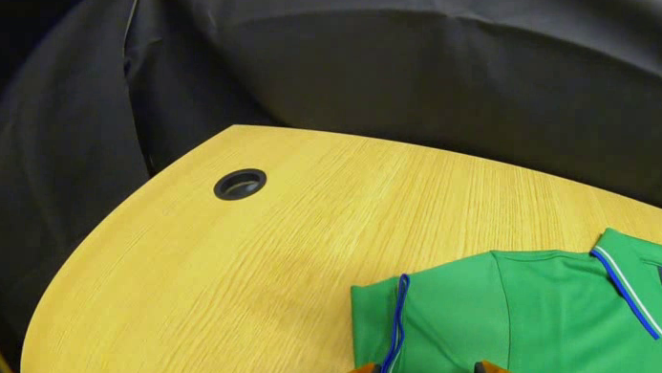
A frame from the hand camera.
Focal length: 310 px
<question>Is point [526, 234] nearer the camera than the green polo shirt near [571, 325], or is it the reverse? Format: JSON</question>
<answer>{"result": "green polo shirt near [571, 325]"}</answer>
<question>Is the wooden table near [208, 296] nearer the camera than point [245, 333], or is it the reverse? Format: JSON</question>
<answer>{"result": "point [245, 333]"}</answer>
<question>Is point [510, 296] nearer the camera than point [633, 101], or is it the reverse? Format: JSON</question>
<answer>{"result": "point [510, 296]"}</answer>
